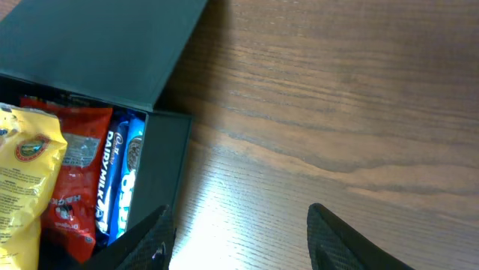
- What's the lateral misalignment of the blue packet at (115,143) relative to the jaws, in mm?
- 123 mm left
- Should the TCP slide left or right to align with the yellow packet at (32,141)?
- left
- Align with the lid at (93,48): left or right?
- left
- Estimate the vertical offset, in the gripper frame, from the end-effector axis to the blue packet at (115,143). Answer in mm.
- 39 mm down
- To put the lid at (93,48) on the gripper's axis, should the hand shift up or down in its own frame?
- up
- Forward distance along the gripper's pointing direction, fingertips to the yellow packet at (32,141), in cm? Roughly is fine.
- 12 cm
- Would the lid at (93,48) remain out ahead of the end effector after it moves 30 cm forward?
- no
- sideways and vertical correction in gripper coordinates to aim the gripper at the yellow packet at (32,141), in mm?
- 180 mm left, then 23 mm down
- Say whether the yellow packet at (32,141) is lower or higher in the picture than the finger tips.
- higher
